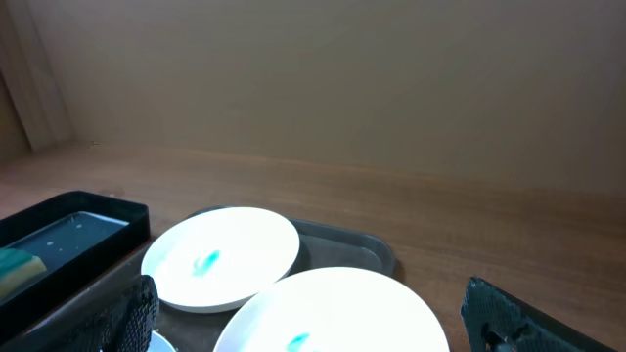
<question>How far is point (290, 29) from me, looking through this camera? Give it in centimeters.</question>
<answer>roughly 57.8 cm</answer>
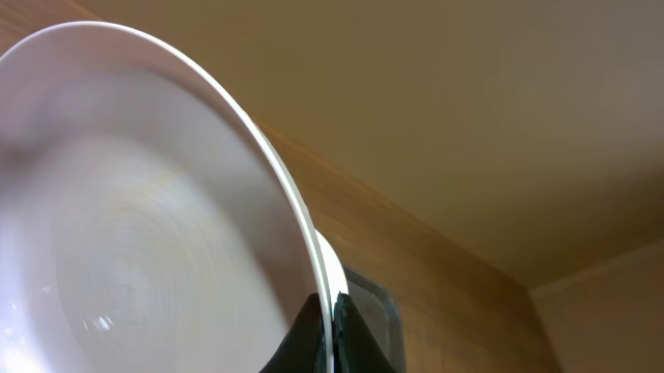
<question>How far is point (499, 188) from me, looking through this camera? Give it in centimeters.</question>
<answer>roughly 68.2 cm</answer>
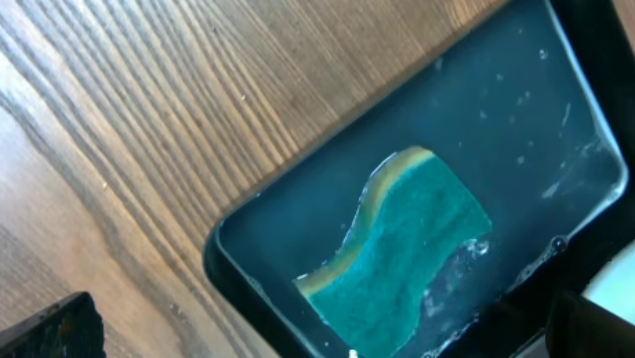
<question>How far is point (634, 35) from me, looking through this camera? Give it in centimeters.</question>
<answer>roughly 30.1 cm</answer>
